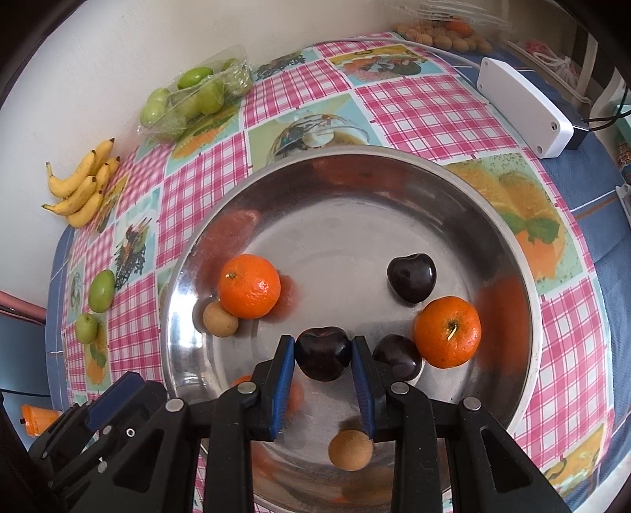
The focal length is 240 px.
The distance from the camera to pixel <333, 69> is 22cm.
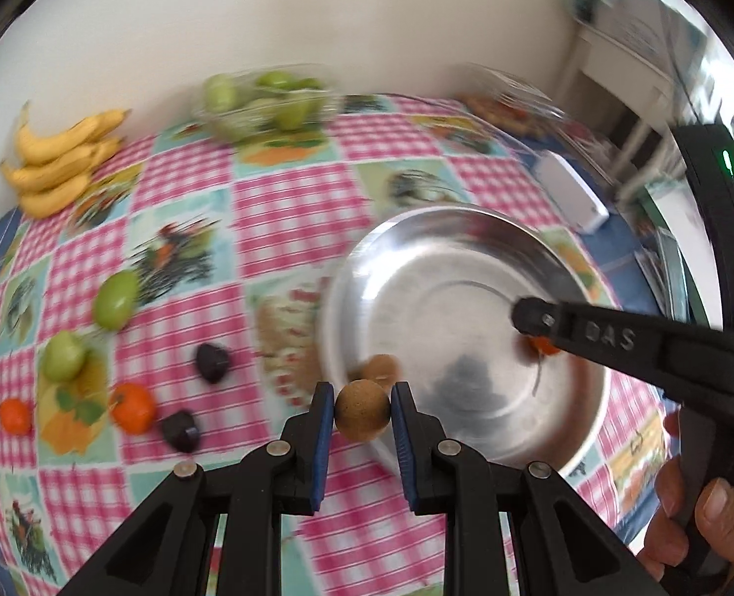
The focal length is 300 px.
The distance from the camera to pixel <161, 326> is 20cm.
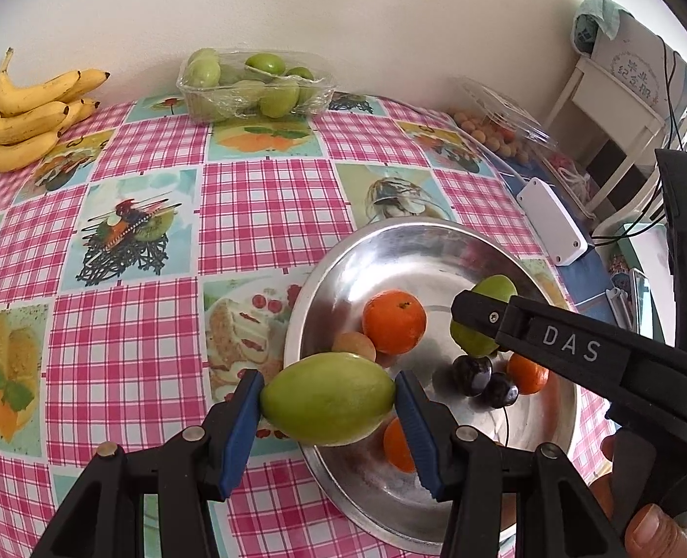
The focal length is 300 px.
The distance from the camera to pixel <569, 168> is 48cm.
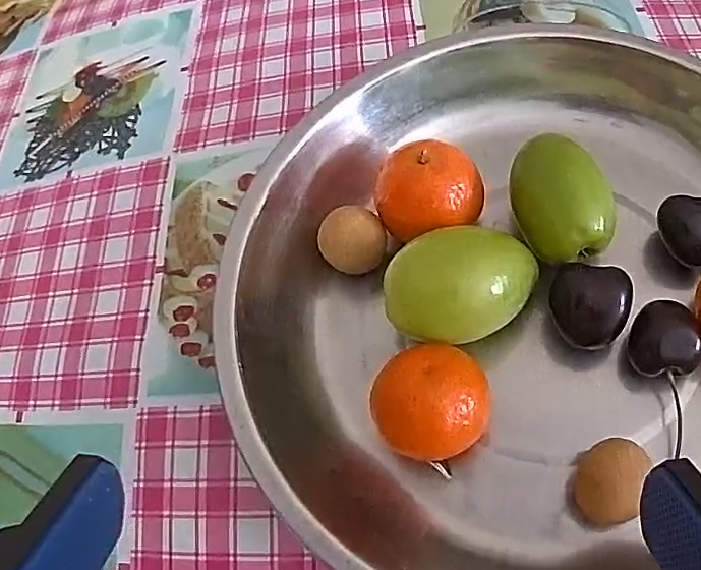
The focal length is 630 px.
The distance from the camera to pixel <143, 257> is 27cm.
